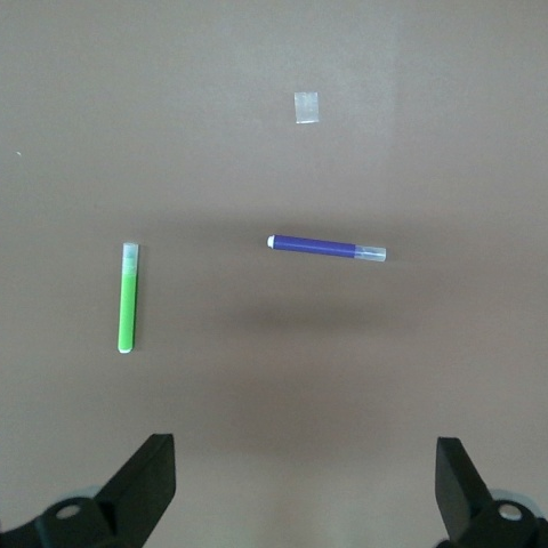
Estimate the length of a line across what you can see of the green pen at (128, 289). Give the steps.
Actual size ≈ 13.4 cm
Opposite edges: (125, 353), (131, 242)
Size in pixels = √((131 − 125)² + (353 − 242)²) = 111 px
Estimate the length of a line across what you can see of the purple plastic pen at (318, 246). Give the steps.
Actual size ≈ 13.4 cm
Opposite edges: (267, 241), (385, 254)
Size in pixels = √((385 − 267)² + (254 − 241)²) = 119 px
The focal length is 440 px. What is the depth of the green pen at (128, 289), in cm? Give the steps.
Depth = focal length × actual size ÷ size in pixels = 440 × 13.4 ÷ 111 = 53.1 cm
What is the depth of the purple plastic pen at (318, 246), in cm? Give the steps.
Depth = focal length × actual size ÷ size in pixels = 440 × 13.4 ÷ 119 = 49.5 cm
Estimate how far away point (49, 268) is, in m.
0.496
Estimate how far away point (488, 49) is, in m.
0.452
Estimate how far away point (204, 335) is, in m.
0.527
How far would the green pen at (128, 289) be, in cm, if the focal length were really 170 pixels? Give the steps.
Depth = focal length × actual size ÷ size in pixels = 170 × 13.4 ÷ 111 = 20.5 cm
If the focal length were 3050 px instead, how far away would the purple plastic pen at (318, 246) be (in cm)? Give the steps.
Depth = focal length × actual size ÷ size in pixels = 3050 × 13.4 ÷ 119 = 343.4 cm
